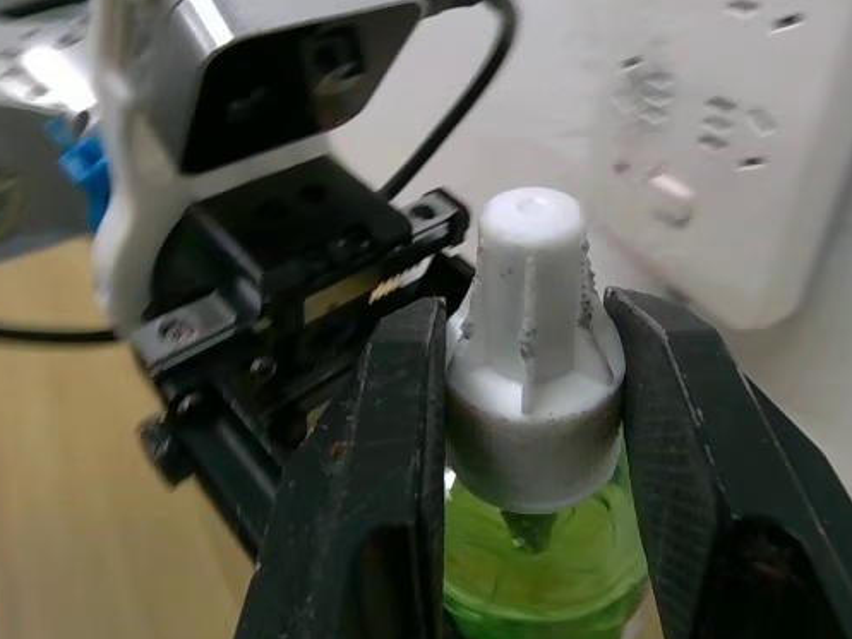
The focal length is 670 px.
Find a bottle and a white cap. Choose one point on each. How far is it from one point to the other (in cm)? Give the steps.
Bottle: at (532, 451), depth ≈ 8.7 cm
White cap: at (535, 365), depth ≈ 8.6 cm
Gap in the image plane ≈ 1.1 cm
Depth gap = 8.7 - 8.6 = 0.1 cm
Straight-line distance = √(gap in the image plane² + depth gap²) = √(1.1² + 0.1²) = 1.1 cm
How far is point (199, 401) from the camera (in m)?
0.142
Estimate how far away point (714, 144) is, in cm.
24.3
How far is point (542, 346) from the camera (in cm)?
8.6
